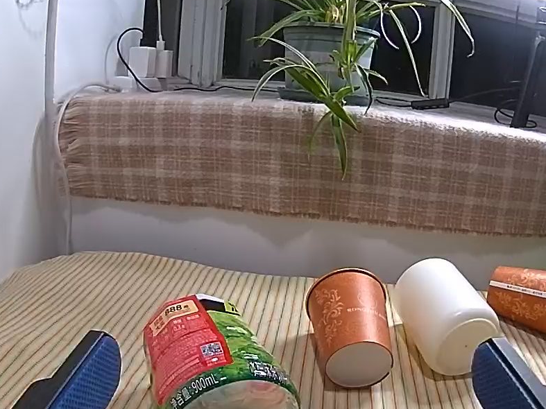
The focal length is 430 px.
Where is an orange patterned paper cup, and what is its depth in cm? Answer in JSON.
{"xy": [346, 303], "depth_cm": 32.8}
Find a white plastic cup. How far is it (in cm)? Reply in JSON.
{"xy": [447, 318], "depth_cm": 31.5}
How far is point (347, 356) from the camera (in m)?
0.298
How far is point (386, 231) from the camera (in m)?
0.523
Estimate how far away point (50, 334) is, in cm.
32.7
